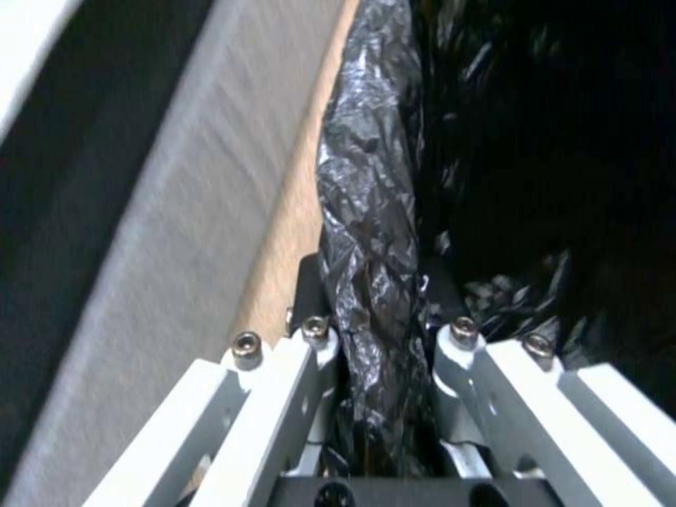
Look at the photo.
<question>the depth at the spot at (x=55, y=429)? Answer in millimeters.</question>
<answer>Looks like 263 mm.</answer>
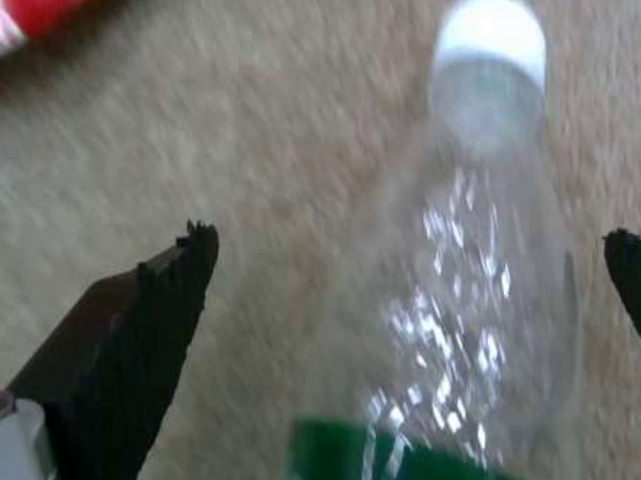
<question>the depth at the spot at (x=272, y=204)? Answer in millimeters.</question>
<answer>Looks like 146 mm.</answer>
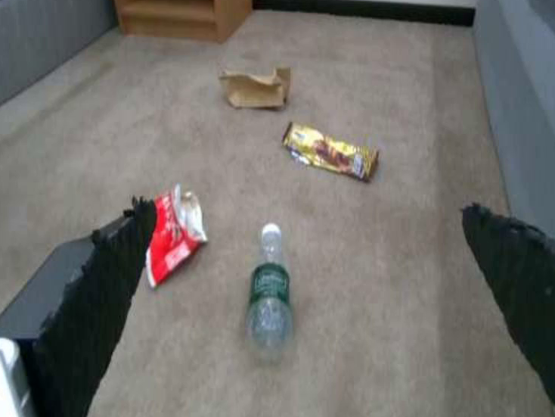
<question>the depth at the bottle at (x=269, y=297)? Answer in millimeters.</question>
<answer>Looks like 472 mm.</answer>
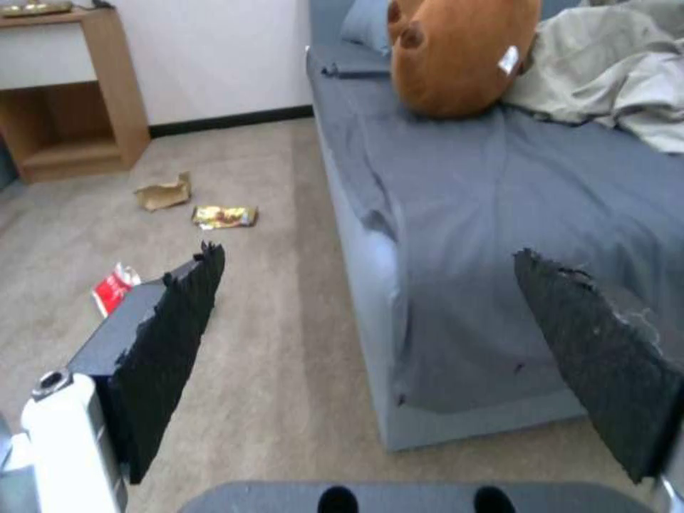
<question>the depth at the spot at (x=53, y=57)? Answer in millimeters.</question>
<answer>Looks like 1223 mm.</answer>
